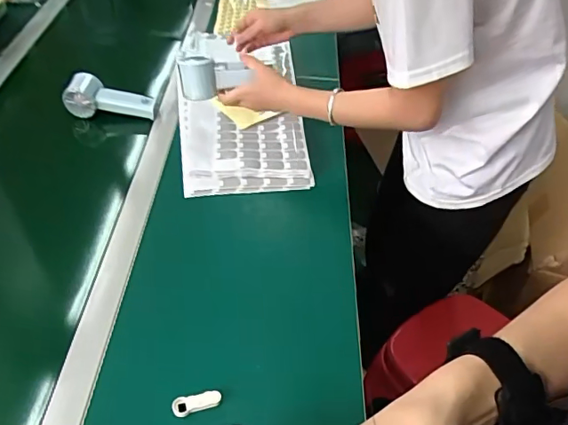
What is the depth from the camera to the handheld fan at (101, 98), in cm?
86.9
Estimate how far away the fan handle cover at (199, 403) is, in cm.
53.7
